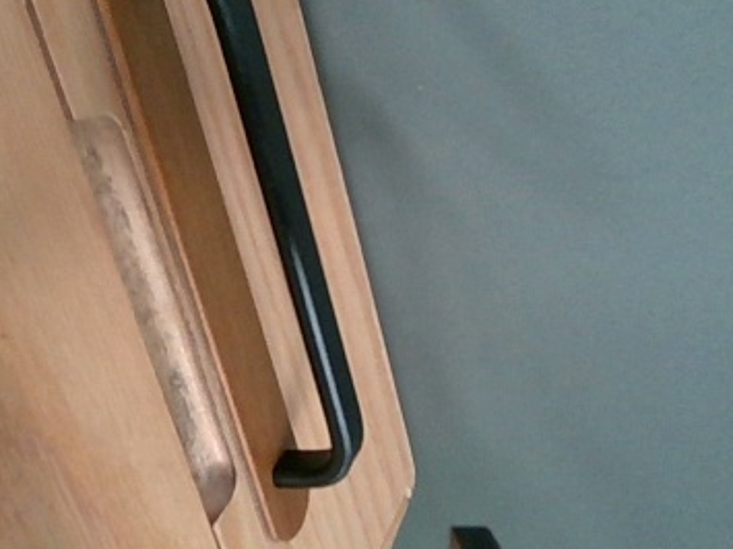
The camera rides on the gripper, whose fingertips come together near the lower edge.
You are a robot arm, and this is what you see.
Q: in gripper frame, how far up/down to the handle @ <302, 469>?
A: down by 2.4 cm
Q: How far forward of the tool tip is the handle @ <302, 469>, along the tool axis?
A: 10.0 cm
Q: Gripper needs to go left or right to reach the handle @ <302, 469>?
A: right
